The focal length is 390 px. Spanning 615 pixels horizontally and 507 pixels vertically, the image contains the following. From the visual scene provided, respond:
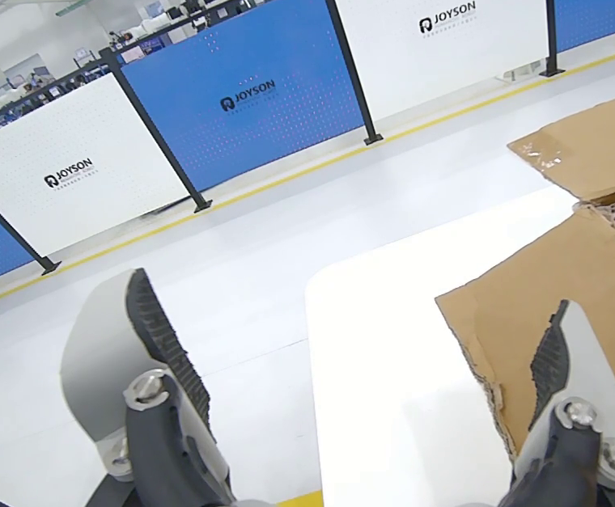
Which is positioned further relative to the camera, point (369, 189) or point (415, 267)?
point (369, 189)

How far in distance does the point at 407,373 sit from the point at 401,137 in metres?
2.689

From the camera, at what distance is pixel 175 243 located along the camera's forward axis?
110.54 inches

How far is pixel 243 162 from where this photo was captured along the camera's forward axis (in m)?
3.011

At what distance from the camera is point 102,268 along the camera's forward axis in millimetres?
2923

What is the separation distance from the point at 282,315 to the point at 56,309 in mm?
1800

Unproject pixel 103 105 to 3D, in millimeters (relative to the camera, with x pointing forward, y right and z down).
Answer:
(2759, -1337, -969)

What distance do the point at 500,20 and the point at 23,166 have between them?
3466 millimetres

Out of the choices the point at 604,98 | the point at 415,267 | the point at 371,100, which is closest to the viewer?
the point at 415,267

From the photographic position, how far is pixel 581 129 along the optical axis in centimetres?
30.1

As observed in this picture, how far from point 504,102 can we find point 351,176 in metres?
1.266

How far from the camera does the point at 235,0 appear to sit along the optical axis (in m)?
2.615

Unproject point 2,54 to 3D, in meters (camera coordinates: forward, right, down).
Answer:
(6.191, -4.483, -2.929)

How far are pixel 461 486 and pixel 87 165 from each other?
3.250 meters

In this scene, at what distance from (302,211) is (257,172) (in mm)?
970

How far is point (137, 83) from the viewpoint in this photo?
8.879ft

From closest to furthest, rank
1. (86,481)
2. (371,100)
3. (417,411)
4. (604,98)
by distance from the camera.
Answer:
(417,411) → (86,481) → (604,98) → (371,100)

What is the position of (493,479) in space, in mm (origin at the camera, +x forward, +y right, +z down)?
(270, 143, 176)

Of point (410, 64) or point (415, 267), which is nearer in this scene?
point (415, 267)

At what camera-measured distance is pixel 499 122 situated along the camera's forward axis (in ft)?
8.042

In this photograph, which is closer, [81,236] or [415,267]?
[415,267]

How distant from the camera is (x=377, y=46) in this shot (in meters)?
2.663

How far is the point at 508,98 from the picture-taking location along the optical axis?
8.964ft
